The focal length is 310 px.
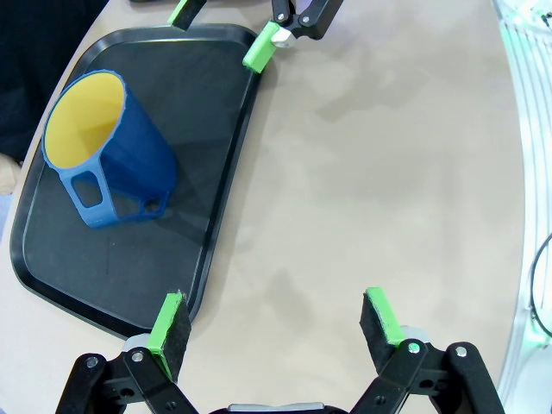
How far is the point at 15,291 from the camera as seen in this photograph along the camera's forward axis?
284 mm

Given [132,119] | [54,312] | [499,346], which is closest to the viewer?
[132,119]

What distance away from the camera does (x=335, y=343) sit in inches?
9.68

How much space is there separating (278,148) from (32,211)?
0.306 m

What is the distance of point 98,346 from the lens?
26.2cm

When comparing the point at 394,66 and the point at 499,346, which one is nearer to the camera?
the point at 499,346

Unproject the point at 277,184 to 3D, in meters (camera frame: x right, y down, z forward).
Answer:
(0.002, -0.026, 0.280)

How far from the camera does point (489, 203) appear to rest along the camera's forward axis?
0.842 feet

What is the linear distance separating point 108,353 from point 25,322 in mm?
136

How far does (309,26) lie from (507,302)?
0.299 metres

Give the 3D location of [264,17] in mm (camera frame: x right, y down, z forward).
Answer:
(-13, -237, 328)

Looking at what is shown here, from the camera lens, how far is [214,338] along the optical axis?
25.6 cm

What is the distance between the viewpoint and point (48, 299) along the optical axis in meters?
0.263

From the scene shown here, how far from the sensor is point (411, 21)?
0.310 m

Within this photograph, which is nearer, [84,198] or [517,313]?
[517,313]

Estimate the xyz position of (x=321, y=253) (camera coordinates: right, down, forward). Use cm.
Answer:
(4.0, 3.4, 26.4)

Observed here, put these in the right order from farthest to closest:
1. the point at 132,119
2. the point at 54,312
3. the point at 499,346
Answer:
the point at 54,312, the point at 499,346, the point at 132,119

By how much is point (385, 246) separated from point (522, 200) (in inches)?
6.56

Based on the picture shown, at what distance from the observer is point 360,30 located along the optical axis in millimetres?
312

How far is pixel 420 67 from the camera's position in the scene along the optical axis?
11.59 inches

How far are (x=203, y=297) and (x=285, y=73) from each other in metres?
0.237

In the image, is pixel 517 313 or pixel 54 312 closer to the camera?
pixel 517 313
